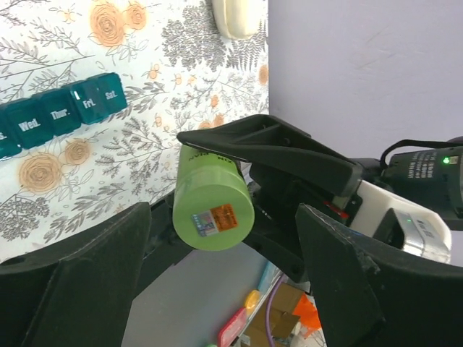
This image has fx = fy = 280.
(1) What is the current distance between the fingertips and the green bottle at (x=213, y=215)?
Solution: 2.1 cm from the fingertips.
